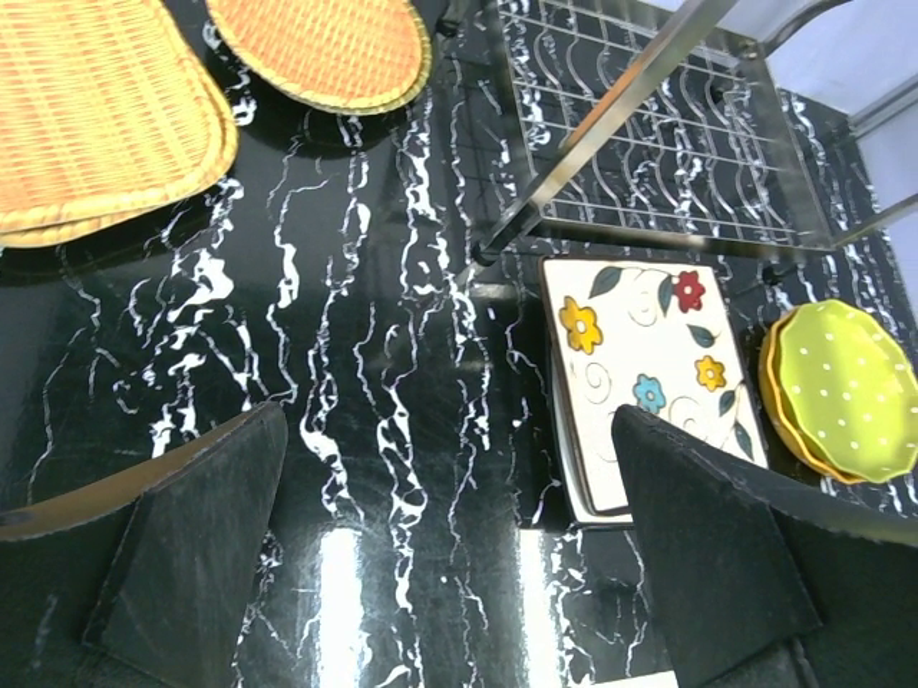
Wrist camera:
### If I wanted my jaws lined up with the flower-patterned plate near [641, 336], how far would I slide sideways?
15.8 centimetres to the right.

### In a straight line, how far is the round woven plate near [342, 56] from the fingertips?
About 43.3 centimetres.

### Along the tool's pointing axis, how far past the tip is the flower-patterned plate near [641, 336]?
About 24.3 centimetres.

